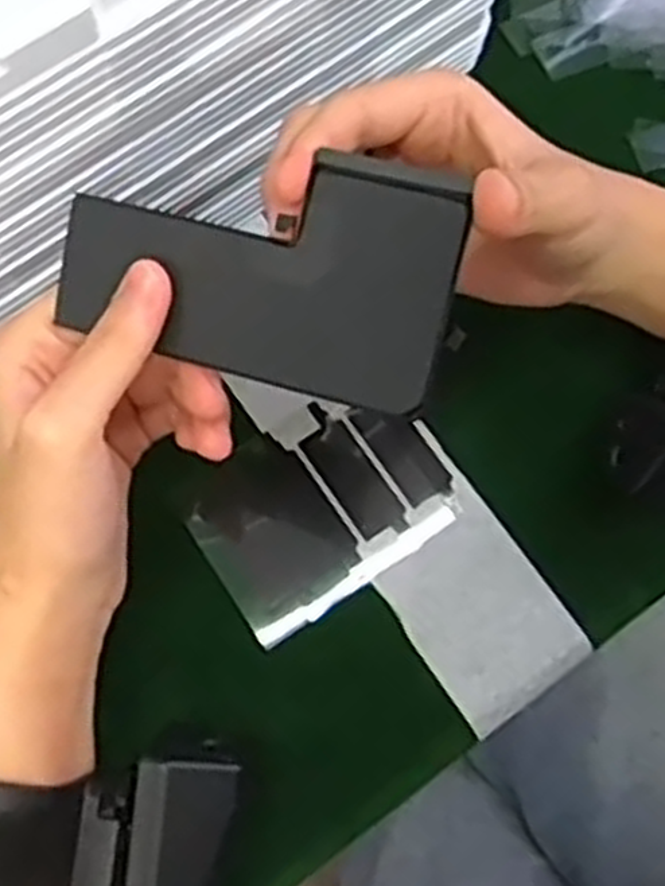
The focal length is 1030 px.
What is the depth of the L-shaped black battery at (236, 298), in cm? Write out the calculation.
Endpoints: (70, 218), (452, 301)
Real size ~ 10.5 cm
Apparent size = sqrt((452 - 70)**2 + (301 - 218)**2) = 391 px
Depth = focal length * real size / apparent size = 1030 * 10.5 / 391 = 27.7 cm
